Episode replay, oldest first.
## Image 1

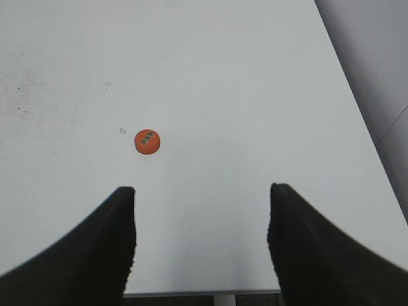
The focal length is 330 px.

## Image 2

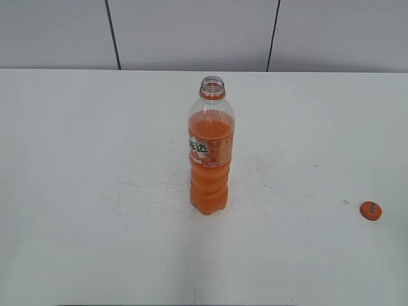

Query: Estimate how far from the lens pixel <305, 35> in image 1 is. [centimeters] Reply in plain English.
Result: Pixel <305, 35> in image 1 sits 53.5 centimetres from the camera.
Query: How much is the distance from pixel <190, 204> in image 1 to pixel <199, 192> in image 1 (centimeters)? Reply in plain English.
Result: In the real scene, pixel <190, 204> in image 1 and pixel <199, 192> in image 1 are separated by 1.7 centimetres, point to point.
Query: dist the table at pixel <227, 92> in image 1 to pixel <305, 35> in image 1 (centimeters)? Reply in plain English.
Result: The straight-line distance between the table at pixel <227, 92> in image 1 and pixel <305, 35> in image 1 is 19.1 centimetres.
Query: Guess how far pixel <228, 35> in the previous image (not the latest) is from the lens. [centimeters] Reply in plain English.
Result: From where the picture was taken, pixel <228, 35> in the previous image (not the latest) is about 52.2 centimetres away.
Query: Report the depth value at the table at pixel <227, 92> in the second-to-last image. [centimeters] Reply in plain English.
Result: The photo places the table at pixel <227, 92> in the second-to-last image at a depth of 45.1 centimetres.
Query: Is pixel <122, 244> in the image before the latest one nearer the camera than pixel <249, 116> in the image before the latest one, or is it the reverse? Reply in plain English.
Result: Of pixel <122, 244> in the image before the latest one and pixel <249, 116> in the image before the latest one, the one in front from the camera's view is pixel <122, 244> in the image before the latest one.
